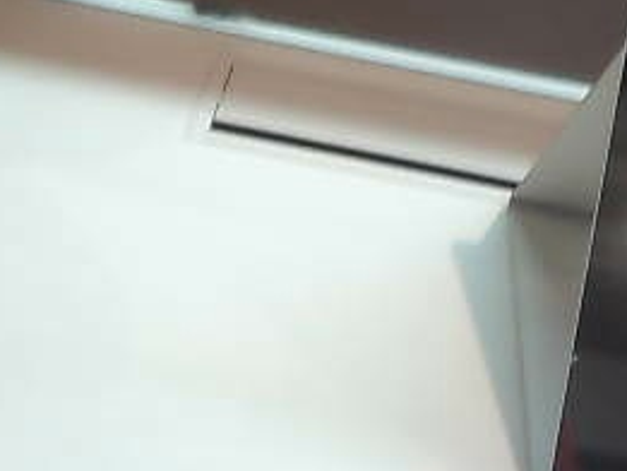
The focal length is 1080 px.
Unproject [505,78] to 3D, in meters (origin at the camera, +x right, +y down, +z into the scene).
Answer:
(0.132, -0.108, 0.745)

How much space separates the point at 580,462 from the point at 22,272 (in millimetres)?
263

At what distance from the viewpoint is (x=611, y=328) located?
0.452 meters

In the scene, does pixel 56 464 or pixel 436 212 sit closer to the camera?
pixel 56 464

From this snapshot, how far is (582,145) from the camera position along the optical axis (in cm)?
49.2

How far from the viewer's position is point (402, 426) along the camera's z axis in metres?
0.480

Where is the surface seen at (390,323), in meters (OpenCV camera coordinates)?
(0.037, 0.042, 0.533)

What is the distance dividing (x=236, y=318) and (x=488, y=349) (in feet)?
0.397

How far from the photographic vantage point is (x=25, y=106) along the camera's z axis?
0.633 metres

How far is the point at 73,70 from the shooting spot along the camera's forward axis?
674mm

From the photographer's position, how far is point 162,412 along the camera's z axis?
463 millimetres

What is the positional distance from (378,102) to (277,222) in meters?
0.155

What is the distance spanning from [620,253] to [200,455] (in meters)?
0.189

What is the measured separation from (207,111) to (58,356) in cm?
22.7

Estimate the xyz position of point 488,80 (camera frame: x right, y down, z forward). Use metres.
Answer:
(0.121, -0.107, 0.745)

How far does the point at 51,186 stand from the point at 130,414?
0.165m

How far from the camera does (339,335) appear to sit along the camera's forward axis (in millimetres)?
520

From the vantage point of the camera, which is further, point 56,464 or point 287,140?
point 287,140

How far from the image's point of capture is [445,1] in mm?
717

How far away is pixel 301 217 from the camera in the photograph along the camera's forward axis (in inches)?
23.19
